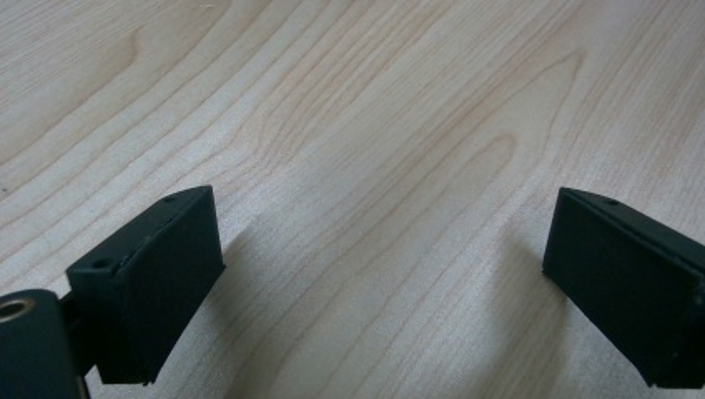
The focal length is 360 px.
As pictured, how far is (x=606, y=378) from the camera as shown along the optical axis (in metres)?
0.09

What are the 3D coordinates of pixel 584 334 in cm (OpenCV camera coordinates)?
(5.9, 3.4, 9.1)

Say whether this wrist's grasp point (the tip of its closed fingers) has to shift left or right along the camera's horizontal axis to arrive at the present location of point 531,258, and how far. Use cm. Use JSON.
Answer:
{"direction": "right", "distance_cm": 4.0}

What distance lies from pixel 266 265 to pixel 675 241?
88 mm

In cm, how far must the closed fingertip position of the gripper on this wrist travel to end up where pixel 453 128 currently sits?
3.8

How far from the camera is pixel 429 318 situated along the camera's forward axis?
92 mm

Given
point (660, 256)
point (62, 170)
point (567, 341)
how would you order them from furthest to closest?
point (62, 170) > point (567, 341) > point (660, 256)

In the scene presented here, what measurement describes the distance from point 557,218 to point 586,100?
0.206 feet

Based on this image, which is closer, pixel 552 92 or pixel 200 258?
pixel 200 258

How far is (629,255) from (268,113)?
0.10m

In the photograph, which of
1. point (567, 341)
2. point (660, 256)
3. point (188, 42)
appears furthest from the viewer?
point (188, 42)

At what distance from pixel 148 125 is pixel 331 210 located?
0.07 metres

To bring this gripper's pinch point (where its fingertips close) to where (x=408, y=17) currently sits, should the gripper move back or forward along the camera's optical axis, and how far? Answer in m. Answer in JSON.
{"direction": "forward", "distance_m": 0.025}

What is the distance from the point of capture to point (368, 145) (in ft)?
0.38

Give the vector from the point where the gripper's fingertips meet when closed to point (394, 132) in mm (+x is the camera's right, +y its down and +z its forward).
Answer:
(4, -29, 3)

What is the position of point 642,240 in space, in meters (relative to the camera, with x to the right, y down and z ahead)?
(0.052, 0.007, 0.064)

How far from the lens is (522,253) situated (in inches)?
3.92

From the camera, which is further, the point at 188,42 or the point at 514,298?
the point at 188,42

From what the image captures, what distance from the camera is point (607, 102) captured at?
0.399 ft

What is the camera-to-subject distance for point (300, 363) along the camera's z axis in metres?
0.09

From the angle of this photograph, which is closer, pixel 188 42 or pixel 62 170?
pixel 62 170

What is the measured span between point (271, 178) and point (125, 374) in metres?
0.06

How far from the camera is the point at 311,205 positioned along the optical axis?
10.6 cm

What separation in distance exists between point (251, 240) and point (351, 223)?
2.8cm

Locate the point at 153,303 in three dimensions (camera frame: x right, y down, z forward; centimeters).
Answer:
(-3.5, 1.8, 6.3)

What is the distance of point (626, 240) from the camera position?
0.218 ft

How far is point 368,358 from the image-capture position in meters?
0.09
